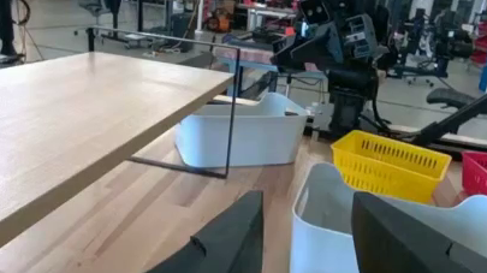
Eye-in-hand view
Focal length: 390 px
The gap from the gripper tips to the yellow basket @ (387, 167) is around 43.7 centimetres.
